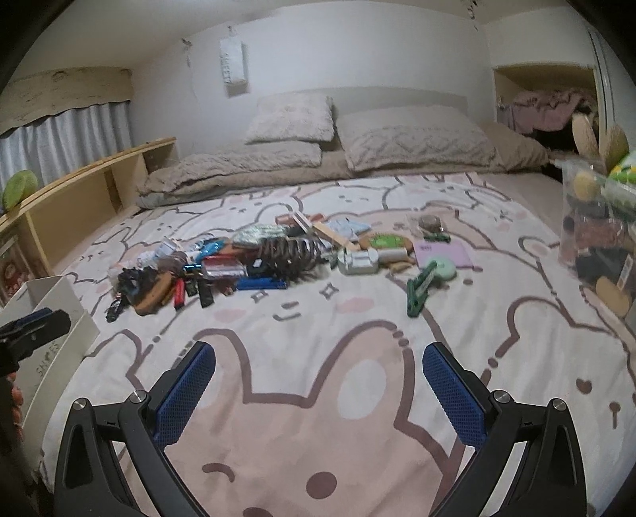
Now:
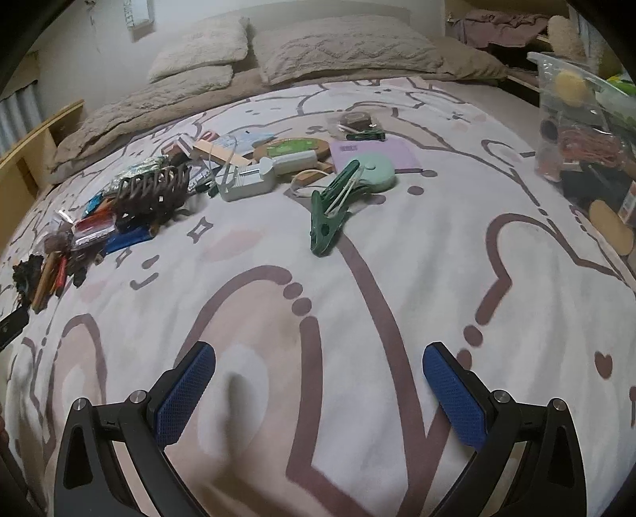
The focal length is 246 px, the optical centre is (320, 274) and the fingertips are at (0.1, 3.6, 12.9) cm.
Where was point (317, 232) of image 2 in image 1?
[412, 304]
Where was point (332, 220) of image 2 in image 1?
[419, 298]
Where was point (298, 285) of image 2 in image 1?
[401, 331]
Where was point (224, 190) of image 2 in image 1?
[344, 267]
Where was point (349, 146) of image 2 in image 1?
[426, 246]
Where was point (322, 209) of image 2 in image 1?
[414, 291]
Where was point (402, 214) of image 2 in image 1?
[459, 297]
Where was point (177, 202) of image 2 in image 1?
[304, 267]
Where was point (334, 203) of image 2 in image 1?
[420, 288]
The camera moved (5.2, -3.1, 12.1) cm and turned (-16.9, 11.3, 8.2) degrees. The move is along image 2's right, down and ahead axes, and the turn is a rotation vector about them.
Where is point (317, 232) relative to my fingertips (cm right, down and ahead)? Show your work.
Match in image 1: (412, 304)
Lens distortion: too large to triangulate
Depth by eye ≈ 16.8 cm
Right of the camera = (x - centre x) * depth / focal length = (317 - 320) * 16.8 / 246 = -0.2 cm
Down from the camera = (y - centre y) * depth / focal length = (232 - 274) * 16.8 / 246 = -2.9 cm
Offset = (right, down, depth) - fingertips = (-0.2, -2.9, 16.8) - (0.1, 3.6, 12.9) = (-0.3, -6.5, 3.9) cm
Between the fingers? no
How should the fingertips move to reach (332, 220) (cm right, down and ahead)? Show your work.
Match in image 1: (419, 298)
Lens distortion: too large to triangulate
Depth by eye ≈ 17.8 cm
Right of the camera = (x - centre x) * depth / focal length = (332 - 320) * 17.8 / 246 = 0.9 cm
Down from the camera = (y - centre y) * depth / focal length = (220 - 274) * 17.8 / 246 = -3.9 cm
Offset = (right, down, depth) - fingertips = (0.9, -3.9, 17.8) - (0.1, 3.6, 12.9) = (0.8, -7.5, 4.9) cm
Between the fingers? no
